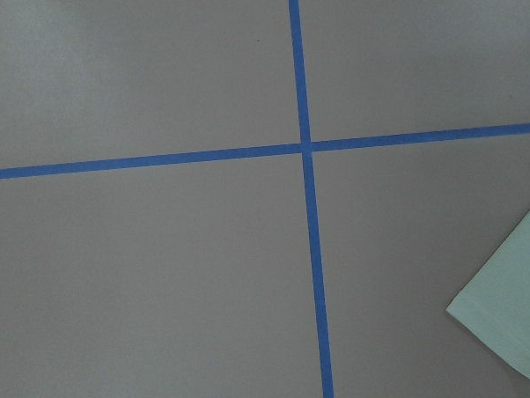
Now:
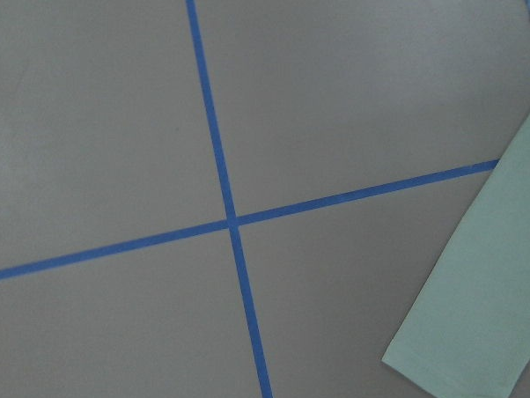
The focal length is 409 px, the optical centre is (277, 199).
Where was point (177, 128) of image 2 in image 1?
[258, 39]
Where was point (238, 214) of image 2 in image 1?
[313, 139]
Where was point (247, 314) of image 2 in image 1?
[311, 243]
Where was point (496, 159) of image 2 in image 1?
out of view
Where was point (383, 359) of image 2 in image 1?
[448, 309]
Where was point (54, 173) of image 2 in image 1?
[127, 73]
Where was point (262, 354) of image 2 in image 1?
[322, 285]
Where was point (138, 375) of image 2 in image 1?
[196, 287]
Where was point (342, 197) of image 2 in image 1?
[429, 135]
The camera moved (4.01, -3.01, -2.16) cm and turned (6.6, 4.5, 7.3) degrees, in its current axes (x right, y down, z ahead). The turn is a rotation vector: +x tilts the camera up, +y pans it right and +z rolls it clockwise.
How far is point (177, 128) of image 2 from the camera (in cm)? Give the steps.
Same point in image 1: (258, 39)
Lens distortion: small
Without the rotation = (258, 39) rotated by (-6.6, -4.5, -7.3) degrees = (210, 96)
Disparity in x = 210 - 177 = 33 px
Pixels from centre = 210 - 277 = -67 px
Depth = (focal length * move right - pixels from centre * move ahead) / disparity = (409 * 4.01 - (-67) * (-2.16)) / 33 = (1640.09 - 144.72) / 33 = 1495.37 / 33 = 45.3 cm
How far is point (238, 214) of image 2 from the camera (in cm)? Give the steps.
Same point in image 1: (313, 139)
Lens distortion: small
Without the rotation = (313, 139) rotated by (-6.6, -4.5, -7.3) degrees = (276, 185)
Disparity in x = 276 - 238 = 38 px
Pixels from centre = 276 - 277 = -1 px
Depth = (focal length * move right - pixels from centre * move ahead) / disparity = (409 * 4.01 - (-1) * (-2.16)) / 38 = (1640.09 - 2.16) / 38 = 1637.93 / 38 = 43.1 cm
